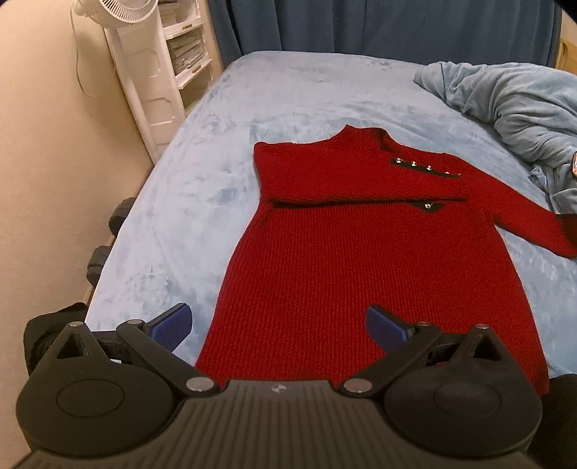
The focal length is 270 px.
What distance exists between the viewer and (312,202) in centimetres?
44.4

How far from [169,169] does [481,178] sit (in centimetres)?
72.1

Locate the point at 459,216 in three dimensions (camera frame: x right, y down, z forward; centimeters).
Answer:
(33.5, -5.4, 41.1)

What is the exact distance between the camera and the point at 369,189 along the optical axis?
44.9 cm

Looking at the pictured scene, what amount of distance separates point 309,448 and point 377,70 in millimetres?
1286

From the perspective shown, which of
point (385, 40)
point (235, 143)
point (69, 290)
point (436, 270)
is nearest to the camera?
point (436, 270)

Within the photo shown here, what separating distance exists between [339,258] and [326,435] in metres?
0.344

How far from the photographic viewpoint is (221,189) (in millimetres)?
499

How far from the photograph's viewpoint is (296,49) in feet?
3.757

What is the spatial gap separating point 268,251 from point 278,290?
67mm

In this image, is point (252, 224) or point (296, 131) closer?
point (252, 224)

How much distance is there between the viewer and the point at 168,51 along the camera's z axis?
827 mm

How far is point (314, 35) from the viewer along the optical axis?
1061 mm

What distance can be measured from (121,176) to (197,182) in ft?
2.372

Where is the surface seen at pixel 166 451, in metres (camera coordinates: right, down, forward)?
(-0.022, 0.040, 0.037)

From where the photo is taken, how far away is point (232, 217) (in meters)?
0.452

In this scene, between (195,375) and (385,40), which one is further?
(385,40)

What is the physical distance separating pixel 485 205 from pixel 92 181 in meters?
1.217

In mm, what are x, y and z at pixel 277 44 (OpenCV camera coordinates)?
(-5, -1068, 1130)

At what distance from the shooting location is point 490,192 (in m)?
0.438

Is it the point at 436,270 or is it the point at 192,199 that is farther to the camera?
the point at 192,199

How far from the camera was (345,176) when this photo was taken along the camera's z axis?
0.475 metres

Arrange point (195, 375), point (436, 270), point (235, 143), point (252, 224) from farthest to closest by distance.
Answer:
point (235, 143) > point (252, 224) > point (436, 270) > point (195, 375)
